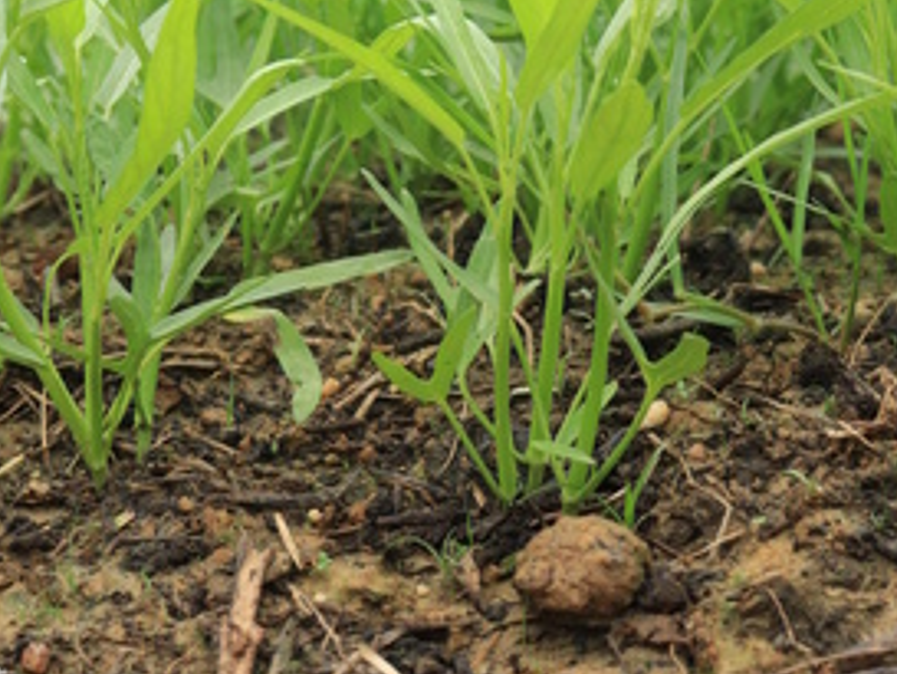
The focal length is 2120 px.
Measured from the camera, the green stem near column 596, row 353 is 520 mm away.
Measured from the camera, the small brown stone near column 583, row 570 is 507 mm away.
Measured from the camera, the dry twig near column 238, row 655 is 510 mm away.
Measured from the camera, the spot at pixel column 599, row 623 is 512 mm away.
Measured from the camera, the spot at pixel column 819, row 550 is 526 mm away.
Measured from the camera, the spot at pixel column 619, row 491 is 550 mm away.
